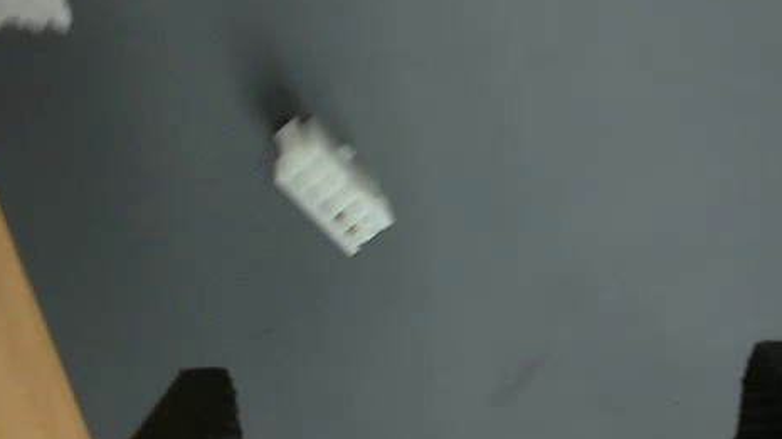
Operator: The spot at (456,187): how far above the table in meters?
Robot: 0.00 metres
